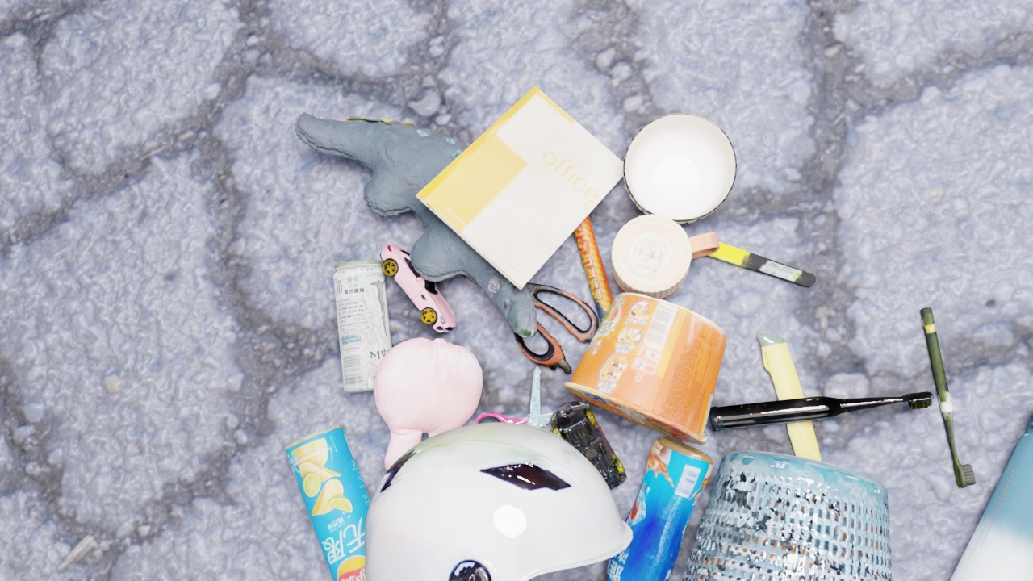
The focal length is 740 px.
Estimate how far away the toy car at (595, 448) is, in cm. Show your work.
Opposite edges: (557, 409), (626, 478)
Real size across the view ≈ 10.6 cm
Size in pixels = sqrt((626 - 557)^2 + (478 - 409)^2) = 98 px
Distance from the camera = focal length * real size / size in pixels = 740 * 10.6 / 98 = 80.0 cm
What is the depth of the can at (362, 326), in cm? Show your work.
Opposite edges: (357, 261), (370, 391)
Real size across the view ≈ 14.9 cm
Size in pixels = sqrt((370 - 357)^2 + (391 - 261)^2) = 131 px
Distance from the camera = focal length * real size / size in pixels = 740 * 14.9 / 131 = 84.2 cm
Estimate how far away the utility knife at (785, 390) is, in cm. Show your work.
Opposite edges: (768, 333), (811, 458)
Real size across the view ≈ 14.0 cm
Size in pixels = sqrt((811 - 768)^2 + (458 - 333)^2) = 132 px
Distance from the camera = focal length * real size / size in pixels = 740 * 14.0 / 132 = 78.5 cm
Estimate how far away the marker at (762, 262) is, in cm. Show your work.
Opposite edges: (716, 250), (814, 282)
Real size across the view ≈ 11.3 cm
Size in pixels = sqrt((814 - 716)^2 + (282 - 250)^2) = 103 px
Distance from the camera = focal length * real size / size in pixels = 740 * 11.3 / 103 = 81.2 cm
